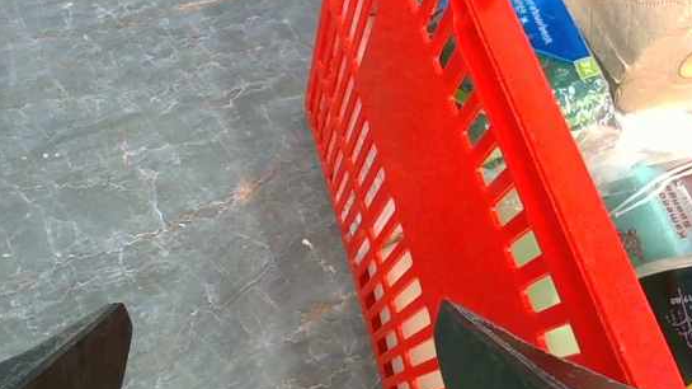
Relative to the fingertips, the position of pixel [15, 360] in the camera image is lower.
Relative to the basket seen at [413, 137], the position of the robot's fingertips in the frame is lower.
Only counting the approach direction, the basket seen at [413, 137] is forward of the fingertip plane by 10.9 centimeters.
